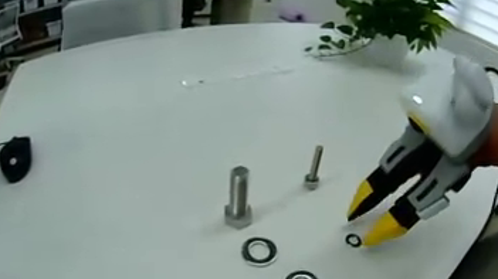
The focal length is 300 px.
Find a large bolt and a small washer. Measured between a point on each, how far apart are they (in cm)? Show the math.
Large bolt: at (237, 213), depth: about 31.5 cm
Small washer: at (250, 242), depth: about 30.9 cm
Difference across the image: about 3.4 cm
Depth difference = 31.5 - 30.9 = 0.6 cm
Distance = sqrt(difference across the image^2 + depth difference^2) = sqrt(3.4^2 + 0.6^2) = 3.5 cm
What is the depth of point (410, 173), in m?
0.302
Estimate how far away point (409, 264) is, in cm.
31.1
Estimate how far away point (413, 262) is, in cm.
31.1
